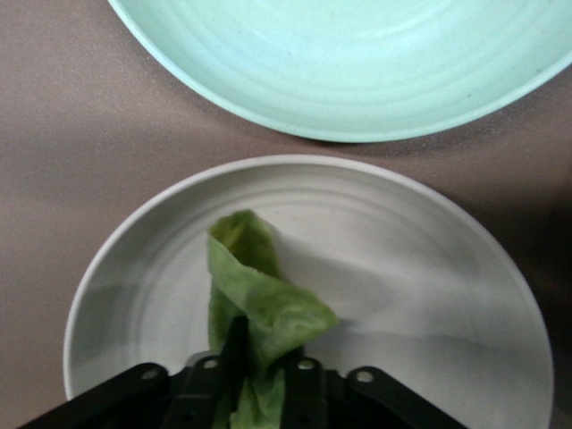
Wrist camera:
Question: Estimate, in the real 3D scene, the distance from the spot at 366,14 to the spot at 309,157.
Answer: 0.059 m

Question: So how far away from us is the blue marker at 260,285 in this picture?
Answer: no blue marker in this image

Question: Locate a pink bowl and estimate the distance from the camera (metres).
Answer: not in this picture

Question: Locate the beige plate and estimate the distance from the camera (metres).
Answer: 429,295, 0.146 m

Question: the depth at the lettuce?
Answer: 0.127 m

